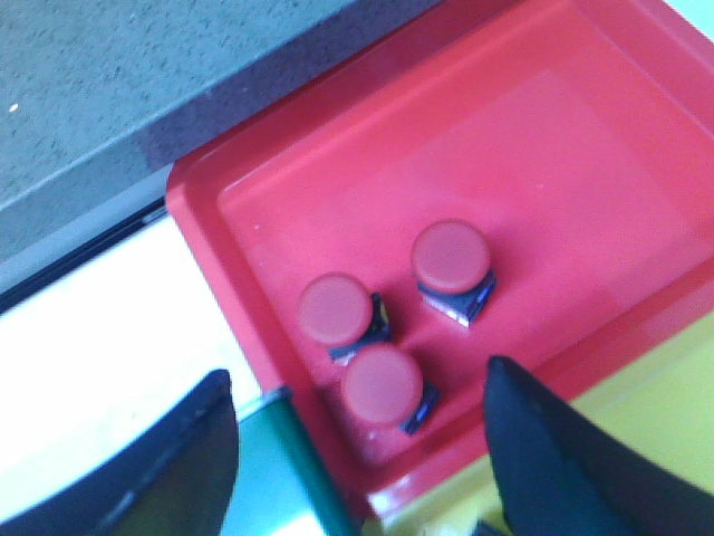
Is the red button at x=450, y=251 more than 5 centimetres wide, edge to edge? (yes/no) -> no
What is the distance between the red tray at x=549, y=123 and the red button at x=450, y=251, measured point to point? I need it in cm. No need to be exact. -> The distance is about 15 centimetres.
